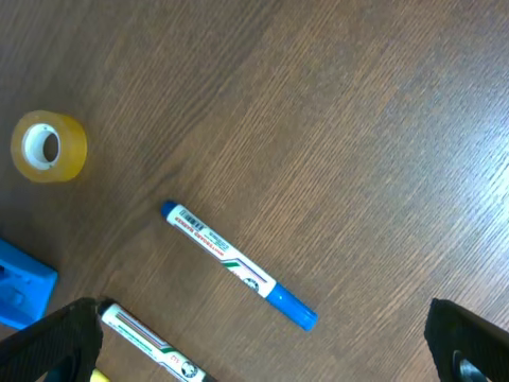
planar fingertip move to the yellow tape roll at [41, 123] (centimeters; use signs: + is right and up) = [-17, 1]
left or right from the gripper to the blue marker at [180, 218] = left
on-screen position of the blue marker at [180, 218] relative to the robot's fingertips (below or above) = above
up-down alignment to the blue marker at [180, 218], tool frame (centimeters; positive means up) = -5
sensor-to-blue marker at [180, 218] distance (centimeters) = 25
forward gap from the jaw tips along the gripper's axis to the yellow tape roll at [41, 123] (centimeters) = 19
